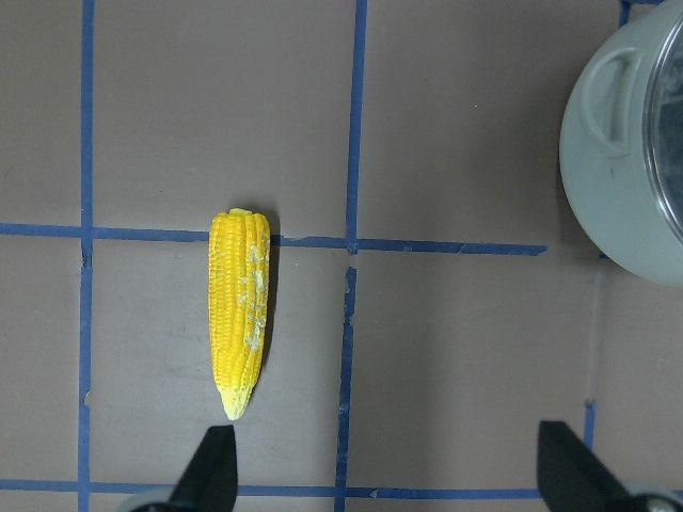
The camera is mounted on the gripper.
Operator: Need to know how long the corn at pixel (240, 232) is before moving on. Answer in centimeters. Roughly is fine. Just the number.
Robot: 18
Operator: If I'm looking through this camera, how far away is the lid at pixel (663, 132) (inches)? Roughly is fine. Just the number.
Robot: 13
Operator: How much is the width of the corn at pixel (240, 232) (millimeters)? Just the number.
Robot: 49
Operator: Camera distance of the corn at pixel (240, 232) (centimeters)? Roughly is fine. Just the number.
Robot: 41
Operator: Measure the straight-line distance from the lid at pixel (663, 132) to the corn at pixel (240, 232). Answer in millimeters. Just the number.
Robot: 318
